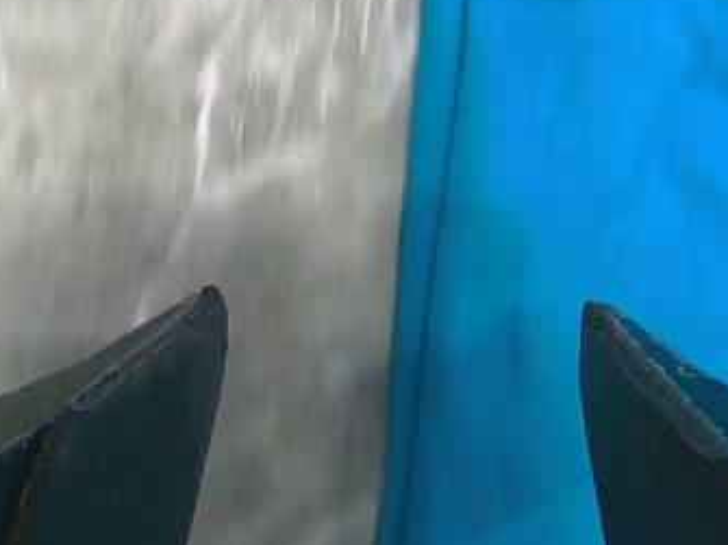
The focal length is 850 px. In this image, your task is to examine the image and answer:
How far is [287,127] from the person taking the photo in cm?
17.4

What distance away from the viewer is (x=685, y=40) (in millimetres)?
205

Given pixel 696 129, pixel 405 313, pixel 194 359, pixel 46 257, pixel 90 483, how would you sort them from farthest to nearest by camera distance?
1. pixel 696 129
2. pixel 405 313
3. pixel 46 257
4. pixel 194 359
5. pixel 90 483

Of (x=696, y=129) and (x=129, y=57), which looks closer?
(x=129, y=57)

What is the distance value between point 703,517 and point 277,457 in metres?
0.11

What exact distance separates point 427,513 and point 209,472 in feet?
0.15

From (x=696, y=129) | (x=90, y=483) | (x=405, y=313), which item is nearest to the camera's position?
(x=90, y=483)

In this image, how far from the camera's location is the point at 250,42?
0.17 metres

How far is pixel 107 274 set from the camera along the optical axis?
0.16 metres

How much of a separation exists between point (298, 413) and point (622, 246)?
0.09m

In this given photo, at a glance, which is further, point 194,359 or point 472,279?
point 472,279

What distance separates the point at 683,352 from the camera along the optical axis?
20.7cm

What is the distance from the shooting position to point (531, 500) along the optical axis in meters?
0.19

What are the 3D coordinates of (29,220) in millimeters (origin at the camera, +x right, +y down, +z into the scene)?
(-59, -9, 155)

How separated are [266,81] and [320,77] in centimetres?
1.2

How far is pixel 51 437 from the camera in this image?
0.09 meters

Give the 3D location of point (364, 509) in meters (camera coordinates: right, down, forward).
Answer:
(0.000, 0.050, 0.183)

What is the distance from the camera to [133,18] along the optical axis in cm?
16.1

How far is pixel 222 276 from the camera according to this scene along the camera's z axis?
0.555 feet

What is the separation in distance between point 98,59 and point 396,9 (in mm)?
64

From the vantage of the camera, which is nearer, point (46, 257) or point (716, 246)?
point (46, 257)

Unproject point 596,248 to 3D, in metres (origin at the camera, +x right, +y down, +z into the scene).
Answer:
(0.055, -0.006, 0.197)

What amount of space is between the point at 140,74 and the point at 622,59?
0.11 metres
